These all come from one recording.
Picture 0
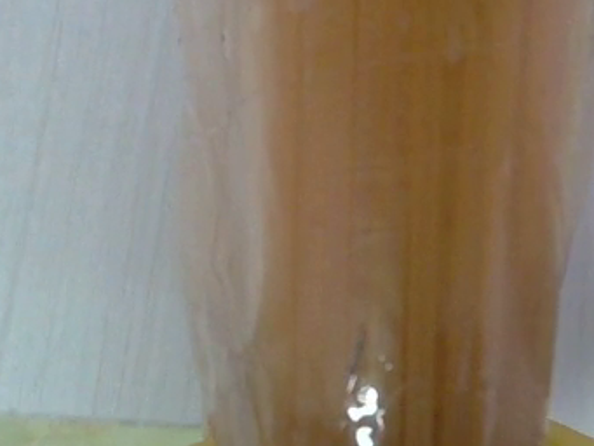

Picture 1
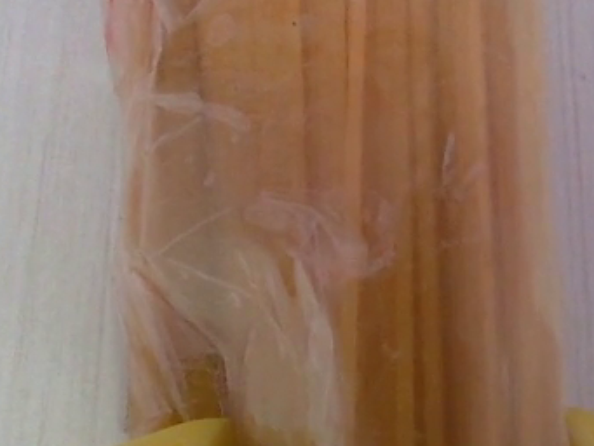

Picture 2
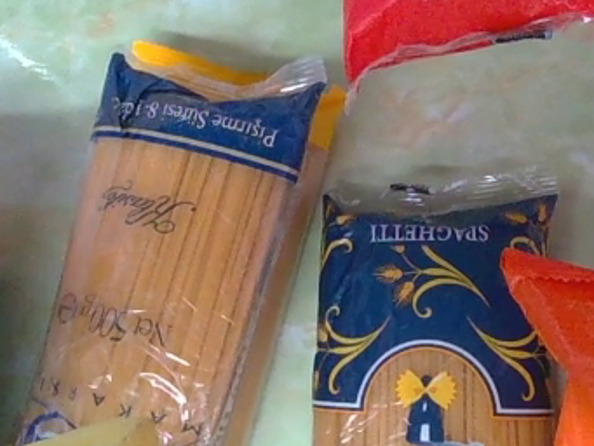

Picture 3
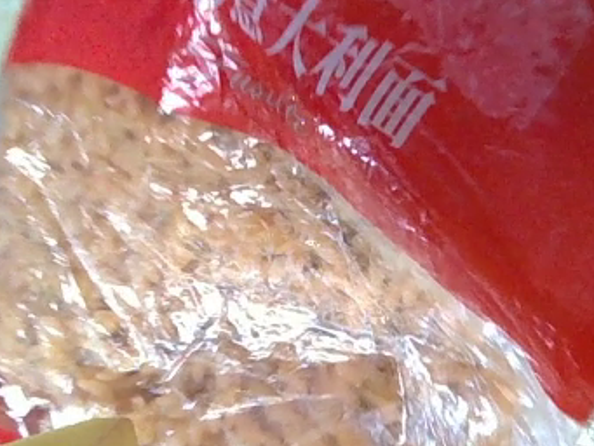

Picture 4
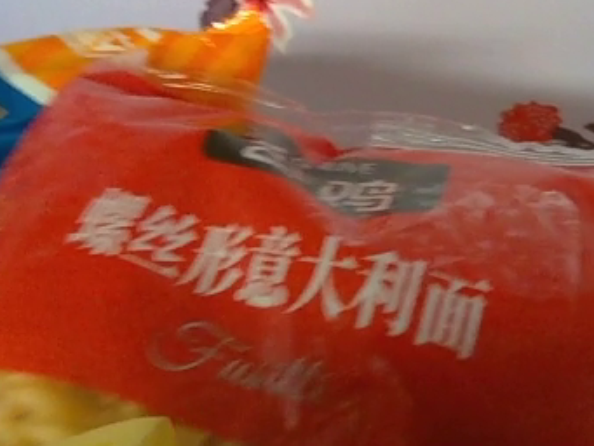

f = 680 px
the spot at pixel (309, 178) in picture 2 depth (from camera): 243 mm
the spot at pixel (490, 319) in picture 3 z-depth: 115 mm
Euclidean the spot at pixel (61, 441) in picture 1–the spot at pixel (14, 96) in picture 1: 59 mm
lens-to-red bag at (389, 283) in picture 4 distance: 111 mm
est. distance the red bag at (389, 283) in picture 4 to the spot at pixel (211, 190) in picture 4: 38 mm
